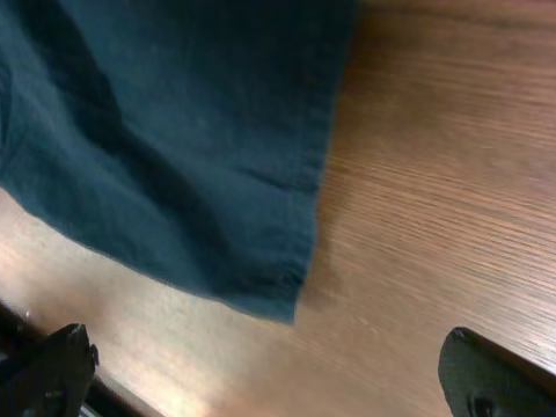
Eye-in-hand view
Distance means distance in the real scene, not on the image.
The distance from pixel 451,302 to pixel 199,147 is 0.140 m.
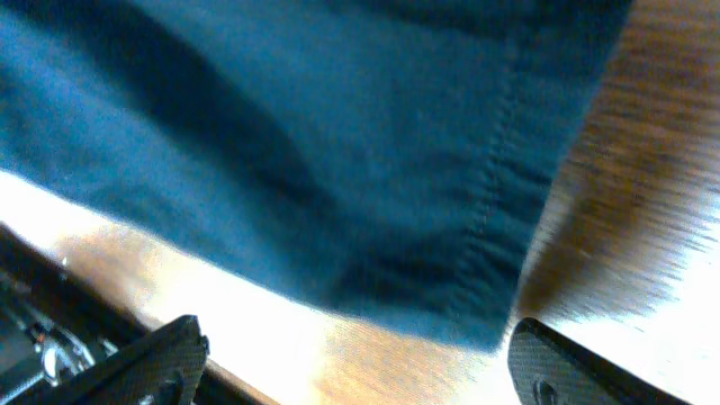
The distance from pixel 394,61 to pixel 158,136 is 0.093 m.
